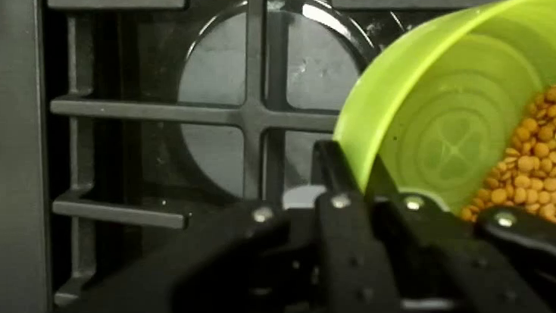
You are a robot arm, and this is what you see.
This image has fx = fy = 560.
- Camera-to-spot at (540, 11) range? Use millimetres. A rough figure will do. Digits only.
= 181
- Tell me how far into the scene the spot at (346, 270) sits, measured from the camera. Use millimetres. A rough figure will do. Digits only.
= 97
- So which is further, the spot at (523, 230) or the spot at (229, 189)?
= spot at (229, 189)
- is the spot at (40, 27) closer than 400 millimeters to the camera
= yes
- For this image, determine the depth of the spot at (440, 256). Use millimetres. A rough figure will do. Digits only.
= 104
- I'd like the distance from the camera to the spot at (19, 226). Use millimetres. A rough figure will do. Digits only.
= 337
